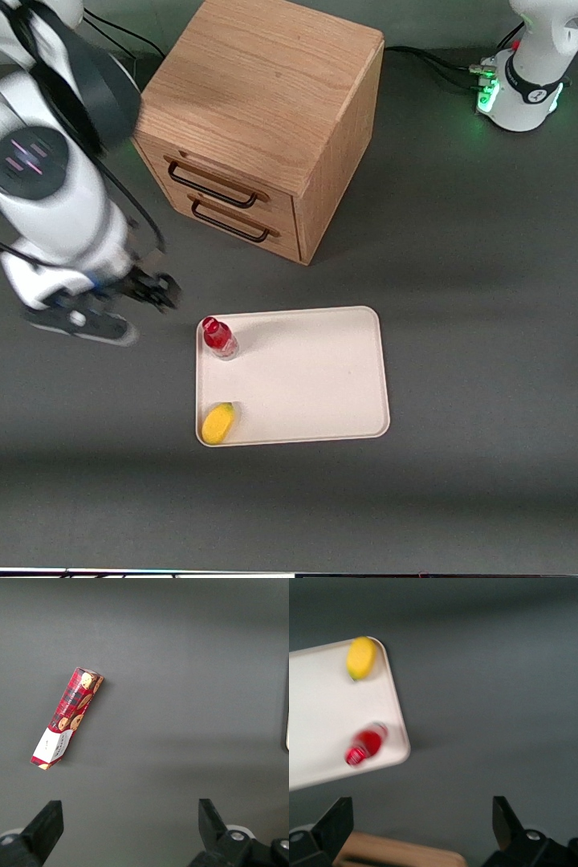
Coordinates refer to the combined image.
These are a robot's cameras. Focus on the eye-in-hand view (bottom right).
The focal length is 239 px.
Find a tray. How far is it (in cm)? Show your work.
Pixel: (290, 712)
Edge pixels: (292, 652), (325, 781)
Size in pixels = √((325 - 292)² + (781 - 652)²) = 133 px
Real size ≈ 27.5 cm
Depth = focal length × real size / size in pixels = 239 × 27.5 / 133 = 49.4 cm
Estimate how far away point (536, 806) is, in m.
0.572
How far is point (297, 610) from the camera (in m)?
0.460
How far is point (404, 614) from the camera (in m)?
0.477
